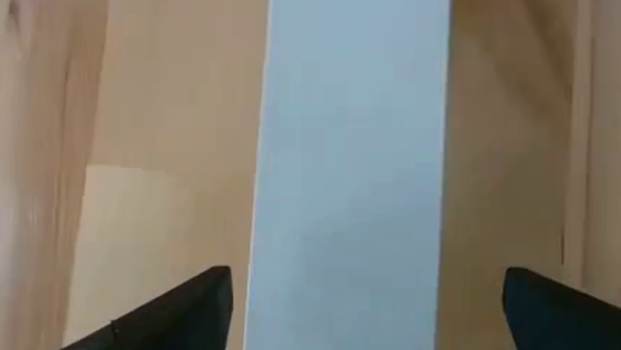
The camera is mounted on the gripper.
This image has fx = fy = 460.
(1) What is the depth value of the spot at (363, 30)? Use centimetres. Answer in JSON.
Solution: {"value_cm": 11.1}
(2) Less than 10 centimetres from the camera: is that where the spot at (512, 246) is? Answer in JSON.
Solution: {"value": false}
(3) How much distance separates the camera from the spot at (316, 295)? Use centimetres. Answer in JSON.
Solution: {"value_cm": 10.2}
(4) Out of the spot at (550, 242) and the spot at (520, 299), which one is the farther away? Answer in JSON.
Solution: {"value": "spot at (550, 242)"}
